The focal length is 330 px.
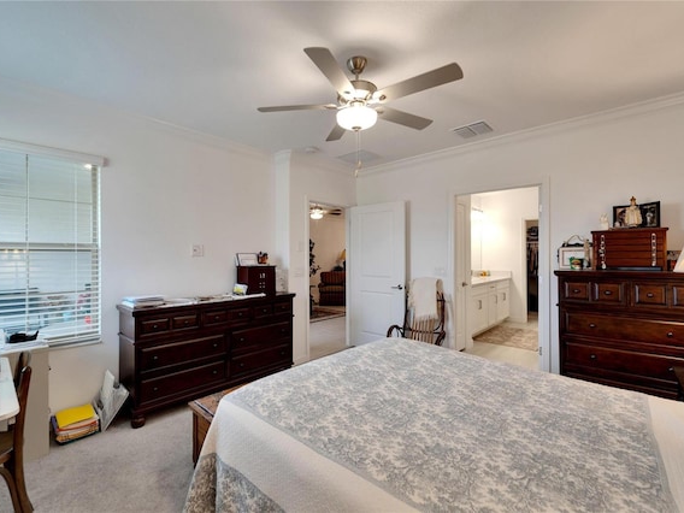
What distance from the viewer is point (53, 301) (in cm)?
257

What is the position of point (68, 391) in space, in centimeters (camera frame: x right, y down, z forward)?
(-221, 109, 259)

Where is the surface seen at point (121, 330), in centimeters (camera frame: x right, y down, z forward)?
(-194, 65, 284)

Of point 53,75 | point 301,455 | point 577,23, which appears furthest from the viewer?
point 53,75

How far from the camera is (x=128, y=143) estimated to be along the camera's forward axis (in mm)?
2913

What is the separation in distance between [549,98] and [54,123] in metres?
3.97

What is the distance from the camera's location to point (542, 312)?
3.49m

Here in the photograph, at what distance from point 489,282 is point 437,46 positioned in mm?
4134

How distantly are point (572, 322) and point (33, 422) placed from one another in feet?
13.5

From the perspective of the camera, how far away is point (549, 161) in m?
3.45

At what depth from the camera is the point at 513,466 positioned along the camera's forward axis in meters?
1.08

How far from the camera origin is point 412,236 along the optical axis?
4.50 m

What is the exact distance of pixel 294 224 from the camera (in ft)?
13.4

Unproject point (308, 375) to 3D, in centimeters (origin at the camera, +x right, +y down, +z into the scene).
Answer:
(-19, 65, 182)

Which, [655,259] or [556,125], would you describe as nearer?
[655,259]

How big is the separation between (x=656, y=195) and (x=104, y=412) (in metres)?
4.89

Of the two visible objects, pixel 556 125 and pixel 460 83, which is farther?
pixel 556 125

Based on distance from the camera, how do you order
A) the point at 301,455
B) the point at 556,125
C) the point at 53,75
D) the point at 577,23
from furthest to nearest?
the point at 556,125 > the point at 53,75 > the point at 577,23 > the point at 301,455

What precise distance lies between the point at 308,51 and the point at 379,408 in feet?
5.43

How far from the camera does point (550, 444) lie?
3.95 ft

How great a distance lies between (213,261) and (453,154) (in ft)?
10.0

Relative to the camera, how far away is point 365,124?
6.75 feet

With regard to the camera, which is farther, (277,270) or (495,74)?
(277,270)
